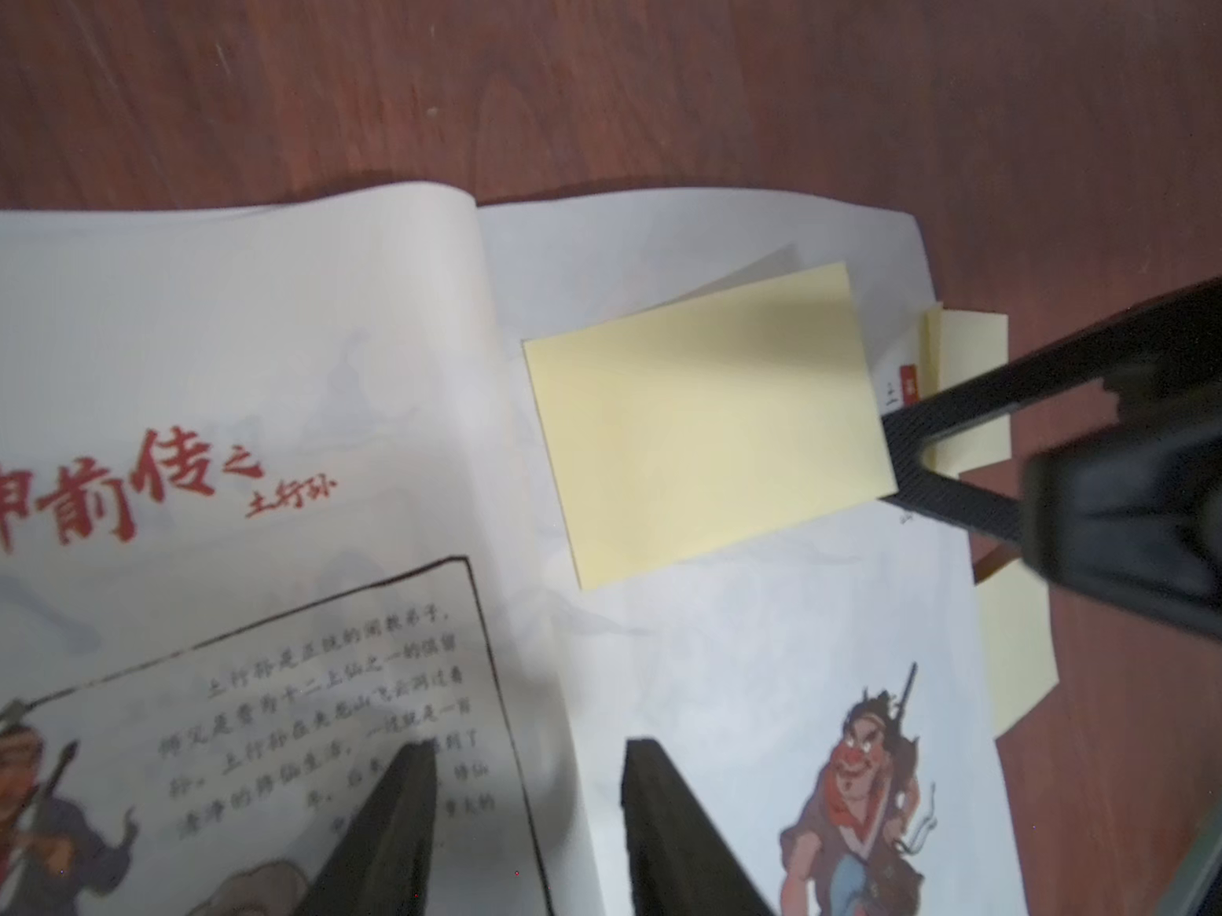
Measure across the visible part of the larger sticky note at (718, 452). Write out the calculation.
True size ~ 5.6 cm
Endpoints: (679, 302), (742, 539)
Size in the image = sqrt((742 - 679)**2 + (539 - 302)**2) = 245 px
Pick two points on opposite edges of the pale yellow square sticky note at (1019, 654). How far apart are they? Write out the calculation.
True size ~ 5.4 cm
Endpoints: (1008, 564), (1027, 712)
Size in the image = sqrt((1027 - 1008)**2 + (712 - 564)**2) = 149 px
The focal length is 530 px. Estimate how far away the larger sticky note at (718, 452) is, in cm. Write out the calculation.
Distance from the camera = focal length * true size / size in the image = 530 * 5.6 / 245 = 12.1 cm
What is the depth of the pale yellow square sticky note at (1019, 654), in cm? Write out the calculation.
Distance from the camera = focal length * true size / size in the image = 530 * 5.4 / 149 = 19.2 cm
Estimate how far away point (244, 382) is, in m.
0.09
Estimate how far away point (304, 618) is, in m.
0.09
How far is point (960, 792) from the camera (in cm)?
17.7
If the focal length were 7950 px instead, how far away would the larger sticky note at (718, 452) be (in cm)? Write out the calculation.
Distance from the camera = focal length * true size / size in the image = 7950 * 5.6 / 245 = 181.7 cm
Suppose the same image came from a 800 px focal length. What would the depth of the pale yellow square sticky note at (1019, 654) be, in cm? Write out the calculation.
Distance from the camera = focal length * true size / size in the image = 800 * 5.4 / 149 = 29.0 cm
